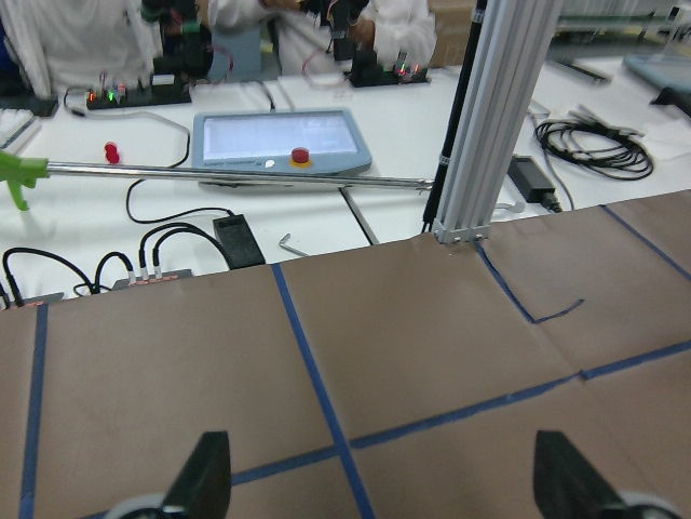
What's the depth of the spot at pixel (194, 102) in this frame? Use a full sentence. -> The depth at the spot at pixel (194, 102) is 87.5 centimetres.
i need the depth for the spot at pixel (77, 345)
Use a full sentence. -> From the viewpoint of this photo, the spot at pixel (77, 345) is 45.6 centimetres away.
Of the two, the spot at pixel (108, 381) and the spot at pixel (312, 227), which is closest to the camera? Use a full sentence. -> Of the spot at pixel (108, 381) and the spot at pixel (312, 227), the shallower in depth is the spot at pixel (108, 381).
Would you say the spot at pixel (497, 148) or the spot at pixel (279, 498) is farther from the camera? Use a full sentence. -> Checking the spot at pixel (497, 148) against the spot at pixel (279, 498), the farther from the camera turns out to be the spot at pixel (497, 148).
Estimate depth: the spot at pixel (26, 495). Use a full sentence. -> From the lens, the spot at pixel (26, 495) is about 37.9 centimetres away.
Not the pixel distance, the real one: how far is the spot at pixel (26, 495) from the spot at pixel (194, 102)? Use a full sentence. -> The segment joining the spot at pixel (26, 495) and the spot at pixel (194, 102) has a length of 67.5 centimetres.
